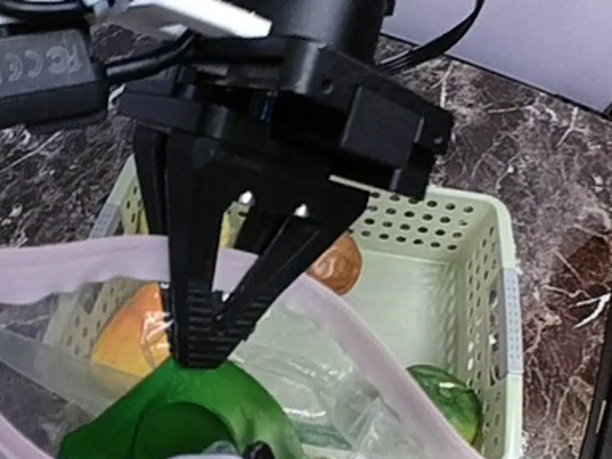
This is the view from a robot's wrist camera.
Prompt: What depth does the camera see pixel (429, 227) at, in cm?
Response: 43.2 centimetres

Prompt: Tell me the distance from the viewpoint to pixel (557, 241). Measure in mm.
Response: 491 millimetres

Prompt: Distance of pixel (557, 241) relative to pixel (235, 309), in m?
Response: 0.413 metres

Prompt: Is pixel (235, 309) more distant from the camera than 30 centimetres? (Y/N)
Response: N

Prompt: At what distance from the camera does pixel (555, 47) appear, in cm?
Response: 65.1 centimetres

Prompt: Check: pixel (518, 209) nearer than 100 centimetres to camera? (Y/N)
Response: Y

